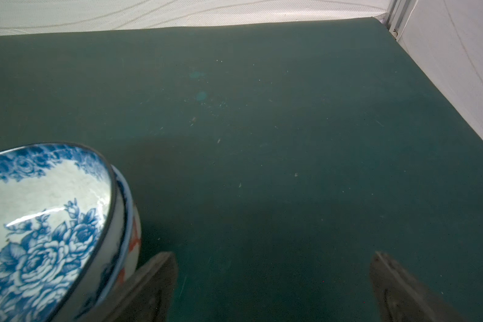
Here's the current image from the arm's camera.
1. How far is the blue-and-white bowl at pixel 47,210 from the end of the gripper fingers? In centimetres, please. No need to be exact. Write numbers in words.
sixteen centimetres
